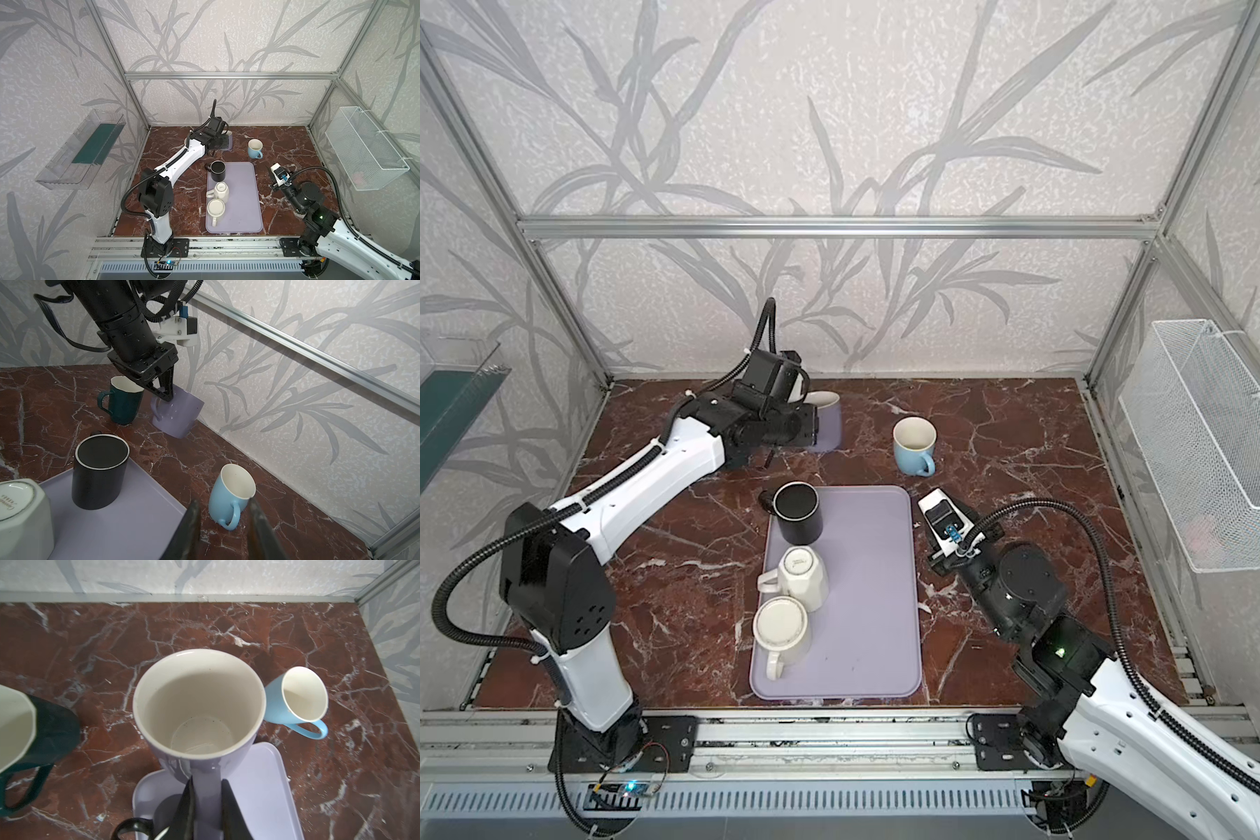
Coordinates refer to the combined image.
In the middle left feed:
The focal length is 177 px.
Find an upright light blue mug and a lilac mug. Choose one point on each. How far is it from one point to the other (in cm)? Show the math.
Upright light blue mug: at (231, 494), depth ≈ 34.1 cm
Lilac mug: at (177, 414), depth ≈ 33.2 cm
Gap across the image ≈ 17.6 cm
Depth gap = 34.1 − 33.2 = 0.9 cm
Straight-line distance = √(gap across the image² + depth gap²) = √(17.6² + 0.9²) = 17.6 cm
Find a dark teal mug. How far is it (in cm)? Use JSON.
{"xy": [122, 403], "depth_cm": 47.1}
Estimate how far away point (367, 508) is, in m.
0.56
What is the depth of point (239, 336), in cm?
61.5
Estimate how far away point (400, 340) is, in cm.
45.0
